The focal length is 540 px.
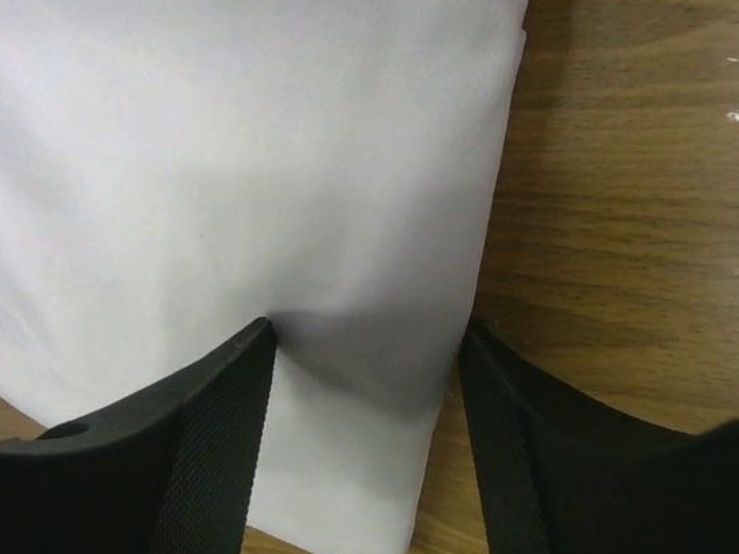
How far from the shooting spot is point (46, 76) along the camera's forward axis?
0.488ft

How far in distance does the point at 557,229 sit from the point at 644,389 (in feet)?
0.16

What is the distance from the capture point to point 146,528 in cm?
7.2

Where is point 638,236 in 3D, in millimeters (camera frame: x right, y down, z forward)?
(62, -9, 121)

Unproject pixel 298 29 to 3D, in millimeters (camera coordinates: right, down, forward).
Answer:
(-15, -53, 112)

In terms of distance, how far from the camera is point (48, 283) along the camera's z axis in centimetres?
17.1

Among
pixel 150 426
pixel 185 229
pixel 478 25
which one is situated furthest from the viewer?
pixel 185 229

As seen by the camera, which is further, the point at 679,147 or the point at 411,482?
the point at 411,482

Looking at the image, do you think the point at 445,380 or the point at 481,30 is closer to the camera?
the point at 481,30

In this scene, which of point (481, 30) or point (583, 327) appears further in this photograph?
point (583, 327)

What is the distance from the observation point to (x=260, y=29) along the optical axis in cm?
11.5

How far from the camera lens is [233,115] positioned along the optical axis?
12.8 cm

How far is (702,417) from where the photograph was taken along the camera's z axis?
130 millimetres

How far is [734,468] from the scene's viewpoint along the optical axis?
3.6 cm

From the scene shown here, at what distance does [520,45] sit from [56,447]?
107mm

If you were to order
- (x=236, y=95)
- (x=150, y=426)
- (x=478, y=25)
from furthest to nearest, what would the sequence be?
1. (x=236, y=95)
2. (x=478, y=25)
3. (x=150, y=426)

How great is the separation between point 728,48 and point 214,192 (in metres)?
0.12

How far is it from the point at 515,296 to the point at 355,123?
6.1cm

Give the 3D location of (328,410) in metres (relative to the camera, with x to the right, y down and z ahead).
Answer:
(-0.011, 0.037, 0.152)

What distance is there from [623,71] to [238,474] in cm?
11.8

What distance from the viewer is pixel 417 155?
0.12 metres

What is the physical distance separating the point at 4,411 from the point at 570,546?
328 millimetres

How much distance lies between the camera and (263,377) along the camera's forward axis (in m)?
0.14
